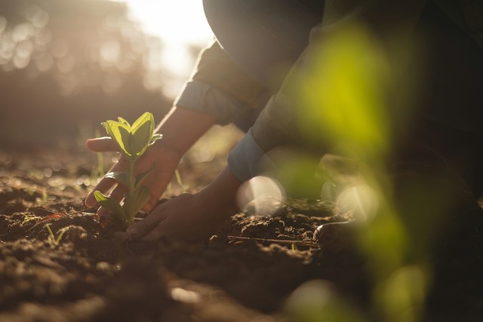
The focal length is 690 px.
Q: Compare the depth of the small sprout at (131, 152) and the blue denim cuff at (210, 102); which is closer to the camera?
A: The small sprout
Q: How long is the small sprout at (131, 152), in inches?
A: About 6.0 in
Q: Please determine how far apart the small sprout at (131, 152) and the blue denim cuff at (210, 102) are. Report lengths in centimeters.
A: About 20.4 cm
